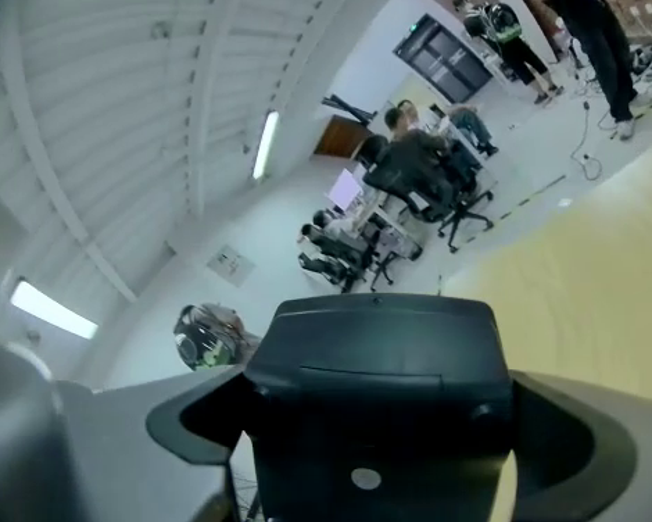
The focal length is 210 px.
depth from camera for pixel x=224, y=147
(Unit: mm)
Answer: 2942 millimetres
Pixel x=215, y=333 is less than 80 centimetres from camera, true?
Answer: nope
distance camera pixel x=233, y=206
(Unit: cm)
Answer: 381.7 centimetres
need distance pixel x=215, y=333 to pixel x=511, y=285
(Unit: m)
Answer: 1.612 metres
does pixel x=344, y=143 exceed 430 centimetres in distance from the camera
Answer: yep
